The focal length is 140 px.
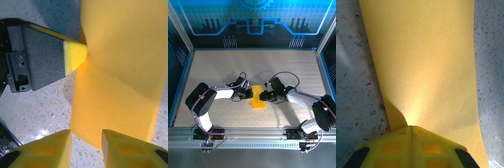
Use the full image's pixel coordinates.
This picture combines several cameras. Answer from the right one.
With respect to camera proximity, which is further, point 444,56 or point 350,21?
point 444,56

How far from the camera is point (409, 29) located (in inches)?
3.21

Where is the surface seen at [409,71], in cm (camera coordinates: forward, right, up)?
(8.6, -0.7, 0.8)

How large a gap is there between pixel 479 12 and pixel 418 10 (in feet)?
0.225

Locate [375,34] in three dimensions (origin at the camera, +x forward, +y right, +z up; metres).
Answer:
(0.069, -0.023, 0.026)

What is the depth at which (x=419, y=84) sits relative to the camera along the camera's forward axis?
9.3cm

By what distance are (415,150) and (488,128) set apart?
0.141 metres

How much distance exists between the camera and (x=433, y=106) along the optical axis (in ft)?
0.342

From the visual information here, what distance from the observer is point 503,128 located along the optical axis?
0.662ft

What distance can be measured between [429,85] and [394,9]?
53mm

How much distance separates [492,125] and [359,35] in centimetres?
18.1

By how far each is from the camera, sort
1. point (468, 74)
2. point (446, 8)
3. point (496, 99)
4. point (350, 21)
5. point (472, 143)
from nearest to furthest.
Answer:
point (350, 21), point (446, 8), point (468, 74), point (472, 143), point (496, 99)

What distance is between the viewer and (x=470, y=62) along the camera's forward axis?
12.7cm

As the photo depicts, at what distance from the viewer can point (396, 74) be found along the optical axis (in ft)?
0.265

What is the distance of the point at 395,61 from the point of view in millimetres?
79

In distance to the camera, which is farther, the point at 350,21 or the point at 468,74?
the point at 468,74

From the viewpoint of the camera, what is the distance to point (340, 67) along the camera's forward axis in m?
0.062
